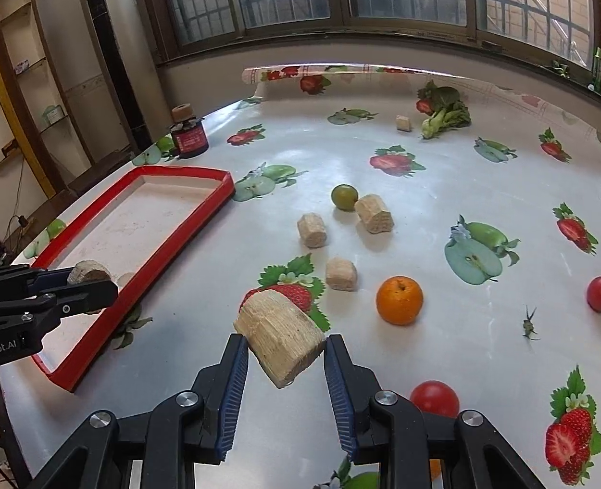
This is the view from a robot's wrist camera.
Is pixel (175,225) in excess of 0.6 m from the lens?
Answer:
No.
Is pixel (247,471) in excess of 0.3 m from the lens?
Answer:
No.
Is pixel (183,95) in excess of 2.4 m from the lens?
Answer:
No.
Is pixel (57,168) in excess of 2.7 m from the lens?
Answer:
No.
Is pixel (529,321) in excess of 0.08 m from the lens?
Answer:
Yes.
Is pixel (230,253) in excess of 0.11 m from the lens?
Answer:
Yes.
